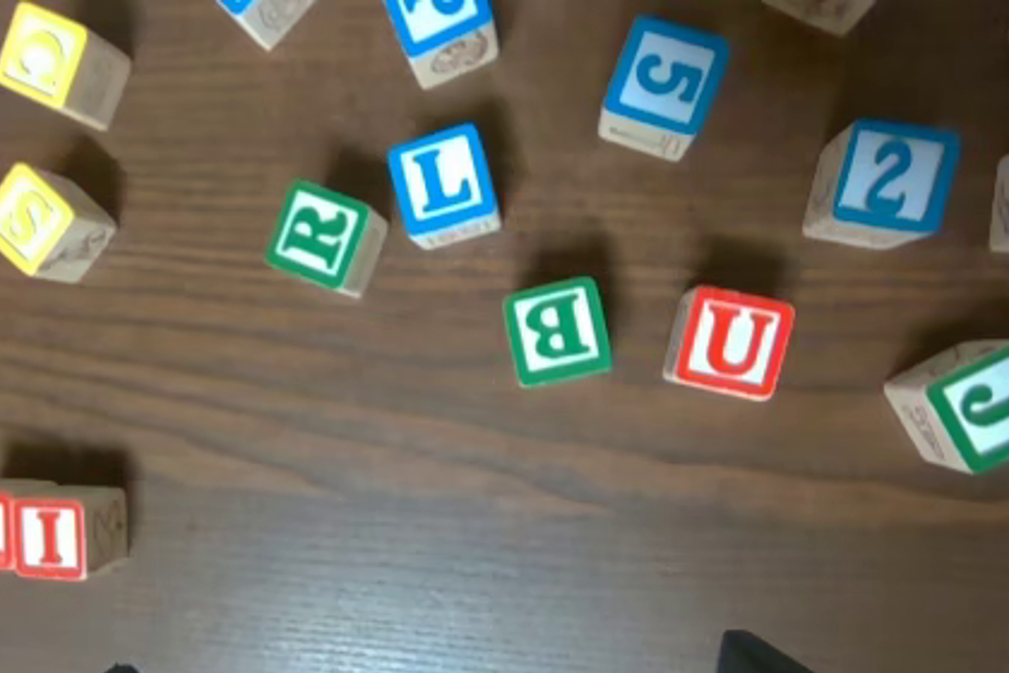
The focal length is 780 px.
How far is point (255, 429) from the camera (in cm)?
30.2
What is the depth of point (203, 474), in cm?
30.8
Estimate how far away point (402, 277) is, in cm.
28.7
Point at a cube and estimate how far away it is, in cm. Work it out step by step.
Position in the image: (974, 400)
Endpoints: (949, 350), (1005, 461)
Span in the image = √((1005 - 949)² + (461 - 350)²) = 124 px
Real span ≈ 3.7 cm
Depth = focal length × real span / span in the image = 780 × 3.7 / 124 = 23.3 cm
